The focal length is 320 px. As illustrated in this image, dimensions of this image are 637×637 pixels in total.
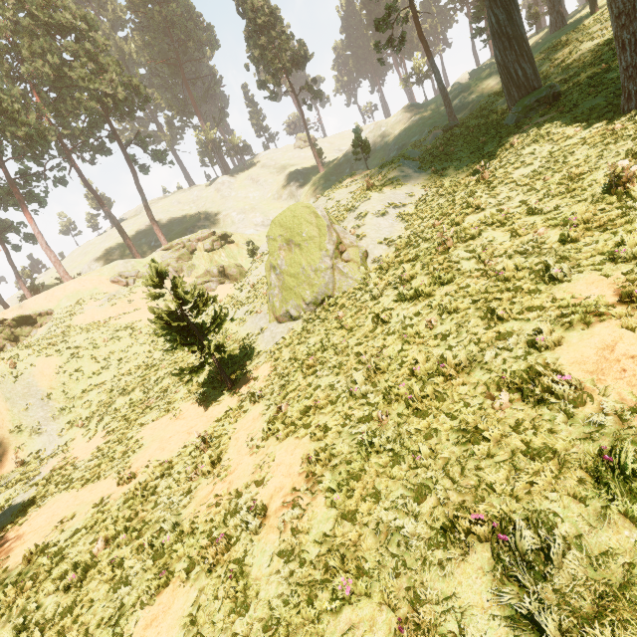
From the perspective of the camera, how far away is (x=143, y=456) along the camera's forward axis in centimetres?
1211

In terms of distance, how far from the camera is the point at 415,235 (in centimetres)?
1359

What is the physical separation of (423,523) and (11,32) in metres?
65.0

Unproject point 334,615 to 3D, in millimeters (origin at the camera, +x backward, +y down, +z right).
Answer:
(-4238, 3954, 219)

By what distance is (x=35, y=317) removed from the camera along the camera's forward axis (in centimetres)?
2955

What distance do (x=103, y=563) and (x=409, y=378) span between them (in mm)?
8183

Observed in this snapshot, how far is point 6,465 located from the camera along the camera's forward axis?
17.6m

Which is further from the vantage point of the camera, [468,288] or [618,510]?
[468,288]

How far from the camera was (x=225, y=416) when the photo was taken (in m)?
12.2

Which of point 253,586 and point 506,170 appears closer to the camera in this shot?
point 253,586

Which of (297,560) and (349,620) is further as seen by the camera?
(297,560)

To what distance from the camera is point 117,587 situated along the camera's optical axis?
679cm

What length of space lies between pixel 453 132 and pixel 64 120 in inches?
1955

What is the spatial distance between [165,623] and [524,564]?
19.7 ft

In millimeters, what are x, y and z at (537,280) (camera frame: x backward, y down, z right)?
(-7676, -923, 5289)

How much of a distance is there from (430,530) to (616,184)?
1045cm

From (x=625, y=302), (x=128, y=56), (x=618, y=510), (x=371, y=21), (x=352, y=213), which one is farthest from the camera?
(x=128, y=56)

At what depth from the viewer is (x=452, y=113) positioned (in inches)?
1147

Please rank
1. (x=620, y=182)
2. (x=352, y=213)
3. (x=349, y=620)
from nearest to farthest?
1. (x=349, y=620)
2. (x=620, y=182)
3. (x=352, y=213)

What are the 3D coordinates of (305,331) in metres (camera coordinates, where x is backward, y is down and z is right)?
(-13.68, 0.58, -0.58)

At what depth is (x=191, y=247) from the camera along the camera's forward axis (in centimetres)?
3859

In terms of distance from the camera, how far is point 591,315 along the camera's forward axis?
574 cm

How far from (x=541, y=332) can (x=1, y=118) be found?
162ft
